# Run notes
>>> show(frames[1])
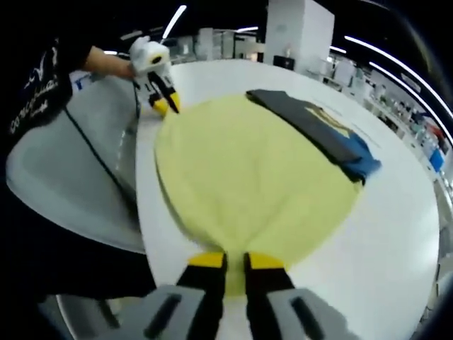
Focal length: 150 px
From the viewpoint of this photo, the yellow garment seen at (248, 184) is 163 millimetres away.
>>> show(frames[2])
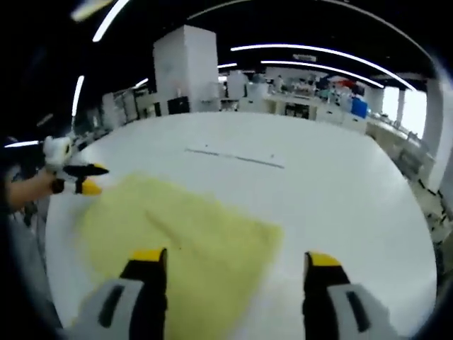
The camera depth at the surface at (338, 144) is 422 millimetres.
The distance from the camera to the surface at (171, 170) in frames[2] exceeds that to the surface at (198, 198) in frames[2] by 89 millimetres.
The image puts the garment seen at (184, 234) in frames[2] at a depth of 185 millimetres.
